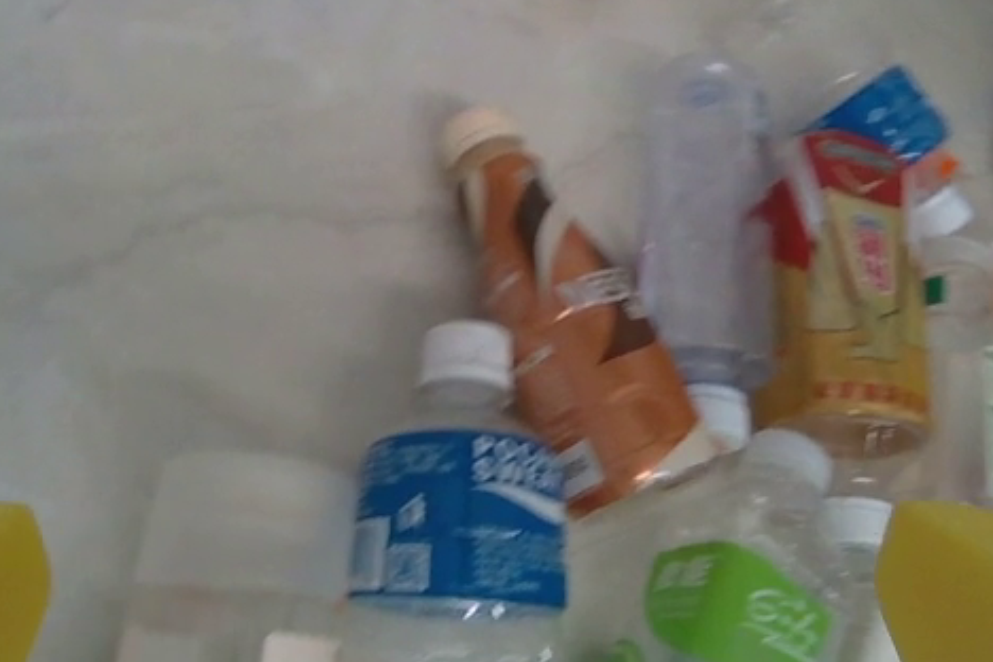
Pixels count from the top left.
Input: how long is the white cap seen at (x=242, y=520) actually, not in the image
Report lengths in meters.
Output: 0.06
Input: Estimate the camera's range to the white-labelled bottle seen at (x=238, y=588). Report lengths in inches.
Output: 9
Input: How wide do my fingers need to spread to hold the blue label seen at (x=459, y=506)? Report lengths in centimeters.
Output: 6
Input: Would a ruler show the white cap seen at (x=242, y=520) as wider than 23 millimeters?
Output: Yes
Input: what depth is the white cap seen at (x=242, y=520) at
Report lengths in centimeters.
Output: 24
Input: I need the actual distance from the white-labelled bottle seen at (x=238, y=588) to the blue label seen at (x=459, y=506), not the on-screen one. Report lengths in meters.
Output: 0.06
